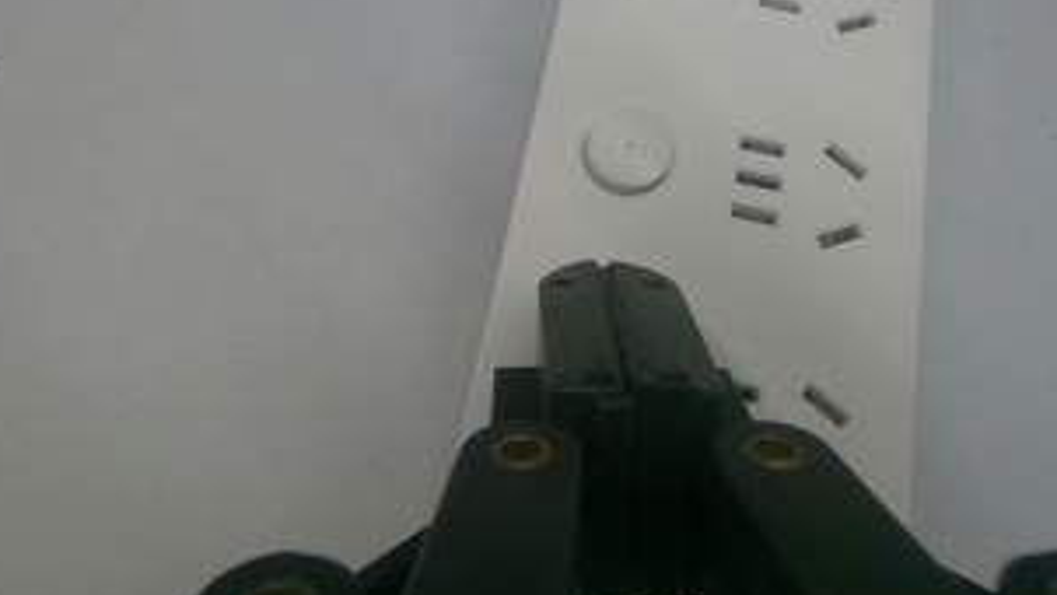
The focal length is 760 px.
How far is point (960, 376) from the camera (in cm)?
15.0
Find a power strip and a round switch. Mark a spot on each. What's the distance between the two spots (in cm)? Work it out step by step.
Power strip: pixel (729, 145), depth: about 12.5 cm
Round switch: pixel (628, 145), depth: about 12.3 cm
Gap in the image plane: about 1.7 cm
Depth gap = 12.5 - 12.3 = 0.2 cm
Straight-line distance = sqrt(gap in the image plane^2 + depth gap^2) = sqrt(1.7^2 + 0.2^2) = 1.7 cm
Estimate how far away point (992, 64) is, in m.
0.172
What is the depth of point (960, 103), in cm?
16.9
